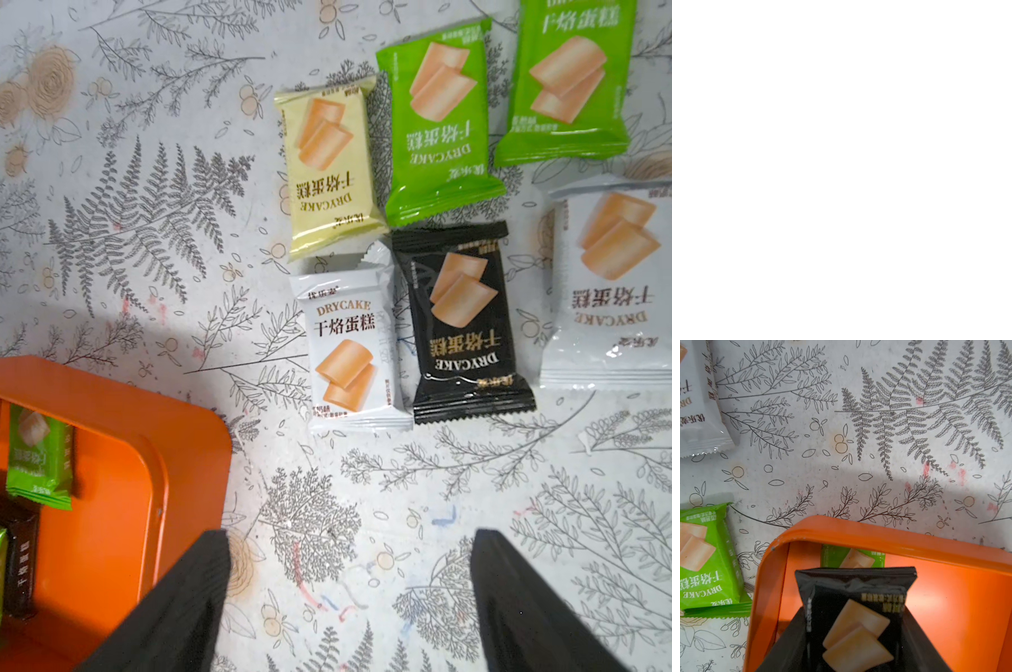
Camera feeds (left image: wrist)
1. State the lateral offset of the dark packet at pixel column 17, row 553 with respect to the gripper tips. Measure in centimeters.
21.7 cm to the left.
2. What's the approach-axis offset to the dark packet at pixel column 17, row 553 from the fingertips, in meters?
About 0.096 m.
